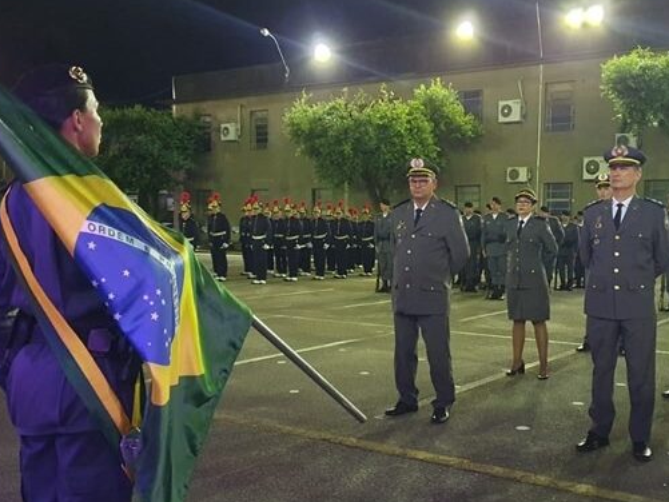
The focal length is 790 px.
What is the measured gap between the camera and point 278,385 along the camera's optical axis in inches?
304

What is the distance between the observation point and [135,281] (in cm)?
225

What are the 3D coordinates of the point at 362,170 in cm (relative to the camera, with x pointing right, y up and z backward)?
(115, 326, -3189)

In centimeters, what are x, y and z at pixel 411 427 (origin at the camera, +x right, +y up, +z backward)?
(61, -139, -614)

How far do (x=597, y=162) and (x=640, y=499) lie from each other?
85.6 feet

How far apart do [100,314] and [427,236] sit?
4.57 metres

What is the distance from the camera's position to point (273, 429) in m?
6.14

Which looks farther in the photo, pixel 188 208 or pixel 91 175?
pixel 188 208

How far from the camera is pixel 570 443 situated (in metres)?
5.65

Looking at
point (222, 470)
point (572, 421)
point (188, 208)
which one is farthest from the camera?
point (188, 208)

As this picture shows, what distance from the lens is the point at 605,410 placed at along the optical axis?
5493mm

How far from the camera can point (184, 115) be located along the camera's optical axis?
42626mm

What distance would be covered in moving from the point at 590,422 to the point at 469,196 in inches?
1083

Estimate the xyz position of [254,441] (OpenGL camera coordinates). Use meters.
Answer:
(-0.58, -1.39, -5.83)

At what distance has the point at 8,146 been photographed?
7.42ft

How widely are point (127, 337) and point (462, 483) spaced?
10.4ft

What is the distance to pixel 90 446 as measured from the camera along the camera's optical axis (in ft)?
7.60

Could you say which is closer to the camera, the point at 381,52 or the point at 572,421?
the point at 572,421

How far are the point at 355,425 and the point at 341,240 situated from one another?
668 inches

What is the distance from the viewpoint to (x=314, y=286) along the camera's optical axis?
19.7m

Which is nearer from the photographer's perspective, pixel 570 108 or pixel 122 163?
pixel 570 108

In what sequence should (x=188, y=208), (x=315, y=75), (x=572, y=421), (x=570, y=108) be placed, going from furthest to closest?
(x=315, y=75) > (x=570, y=108) > (x=188, y=208) > (x=572, y=421)

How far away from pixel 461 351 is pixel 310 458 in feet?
15.2
